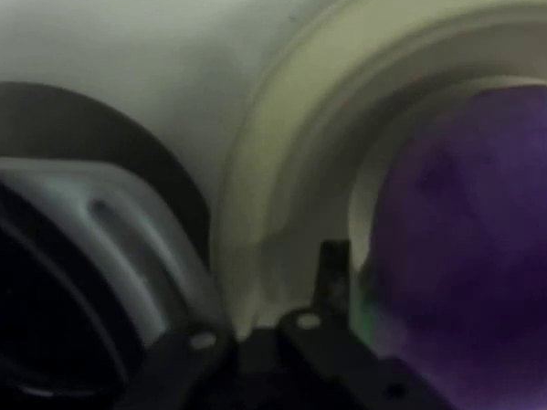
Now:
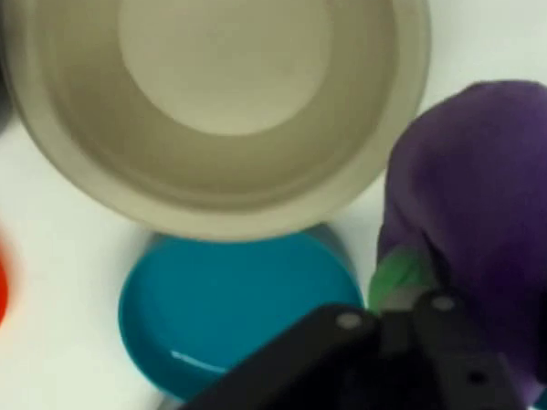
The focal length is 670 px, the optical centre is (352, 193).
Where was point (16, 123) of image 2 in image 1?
hidden
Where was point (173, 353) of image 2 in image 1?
out of view
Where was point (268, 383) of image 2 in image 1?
on the gripper
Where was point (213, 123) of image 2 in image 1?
hidden
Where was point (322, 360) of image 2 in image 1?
on the gripper
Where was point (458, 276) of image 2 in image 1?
on the gripper
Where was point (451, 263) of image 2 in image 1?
on the gripper
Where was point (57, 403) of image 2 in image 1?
out of view
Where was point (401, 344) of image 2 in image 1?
on the gripper
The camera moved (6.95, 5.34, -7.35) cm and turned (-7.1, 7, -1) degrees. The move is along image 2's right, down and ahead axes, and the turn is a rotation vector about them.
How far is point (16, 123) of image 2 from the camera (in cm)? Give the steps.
Same point in image 1: hidden, so can't triangulate
Depth by eye: about 28.7 cm
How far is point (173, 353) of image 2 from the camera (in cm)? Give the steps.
Same point in image 1: out of view, so can't triangulate
Depth by eye: about 33.7 cm
